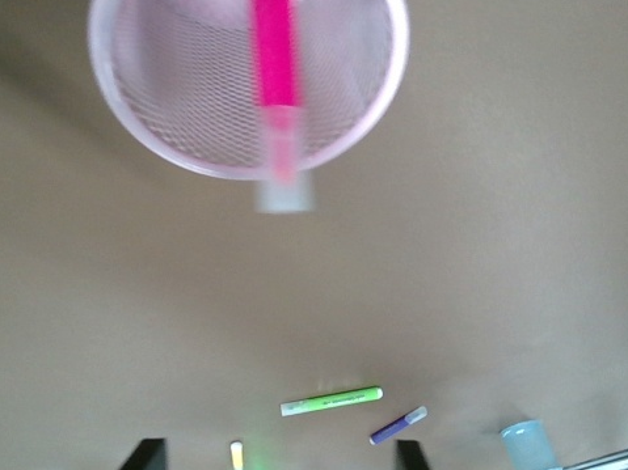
- How distant is the surface at <505, 123> from the surface at <531, 88>?
[A] 1.9 inches
[B] 3.6 inches
[C] 1.0 inches
[D] 0.6 inches
- C
- Could you check if the surface at <515, 189> is closer to the camera than 8.6 inches?
[A] No
[B] Yes
- A
- So how far away from us is the surface at <531, 88> in this picture?
[A] 7.5 inches
[B] 12.1 inches
[C] 3.0 inches
[D] 4.7 inches
- B
- How far back from the lens is the surface at <485, 255>?
[A] 31.1 inches
[B] 17.5 inches
- B
- Tell me the distance from the viewpoint to the surface at <547, 356>.
[A] 27.0 inches
[B] 54.0 inches
- A
